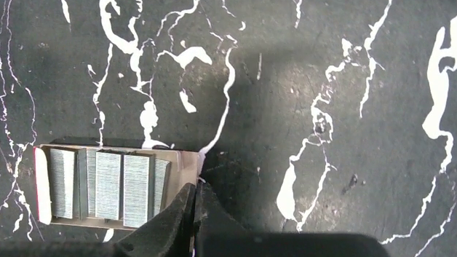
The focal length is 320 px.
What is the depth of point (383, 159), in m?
0.142
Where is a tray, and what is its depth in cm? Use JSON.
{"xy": [44, 184], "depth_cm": 15.3}
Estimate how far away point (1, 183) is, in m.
0.164
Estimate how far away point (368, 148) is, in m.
0.142
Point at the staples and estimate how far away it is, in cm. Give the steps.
Location: (108, 186)
Opposite edges: (108, 153), (108, 218)
Apparent size = 218 - 153 = 65 px
Actual size ≈ 3.2 cm
Depth = focal length * actual size / apparent size = 320 * 3.2 / 65 = 15.8 cm
